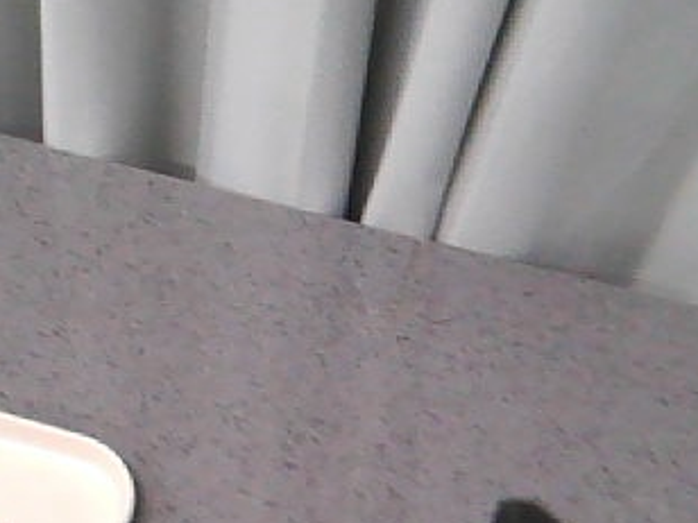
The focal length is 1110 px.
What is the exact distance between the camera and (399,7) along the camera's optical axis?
589mm

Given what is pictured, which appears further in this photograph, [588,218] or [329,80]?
[588,218]

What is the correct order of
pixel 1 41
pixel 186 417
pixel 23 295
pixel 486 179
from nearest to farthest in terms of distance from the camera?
pixel 186 417 → pixel 23 295 → pixel 486 179 → pixel 1 41

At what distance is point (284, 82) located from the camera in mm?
593

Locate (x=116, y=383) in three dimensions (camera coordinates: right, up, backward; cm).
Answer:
(-11.1, -5.9, -52.7)

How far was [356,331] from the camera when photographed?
1.889 feet

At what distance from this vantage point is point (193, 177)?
26.76 inches

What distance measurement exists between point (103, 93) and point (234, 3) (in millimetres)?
103

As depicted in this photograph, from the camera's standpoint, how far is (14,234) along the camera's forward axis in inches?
23.44

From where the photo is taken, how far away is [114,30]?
609 millimetres

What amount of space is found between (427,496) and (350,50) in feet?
0.74

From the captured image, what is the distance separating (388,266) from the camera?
2.020 ft

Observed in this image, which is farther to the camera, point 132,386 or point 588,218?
point 588,218

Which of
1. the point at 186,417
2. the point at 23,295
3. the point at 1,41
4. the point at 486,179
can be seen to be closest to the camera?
the point at 186,417

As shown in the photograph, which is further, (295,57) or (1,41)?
(1,41)

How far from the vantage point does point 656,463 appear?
0.54m

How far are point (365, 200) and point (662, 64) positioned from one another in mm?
176

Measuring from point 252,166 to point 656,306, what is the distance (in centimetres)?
23.5

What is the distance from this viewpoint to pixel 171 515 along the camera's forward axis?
0.48 m

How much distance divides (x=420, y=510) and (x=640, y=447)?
0.384 feet

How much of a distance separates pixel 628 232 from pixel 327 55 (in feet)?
0.68

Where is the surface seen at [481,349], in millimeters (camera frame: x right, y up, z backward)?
(67, -45, -578)

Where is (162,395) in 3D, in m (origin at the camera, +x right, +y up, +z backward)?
(-0.089, -0.064, -0.525)
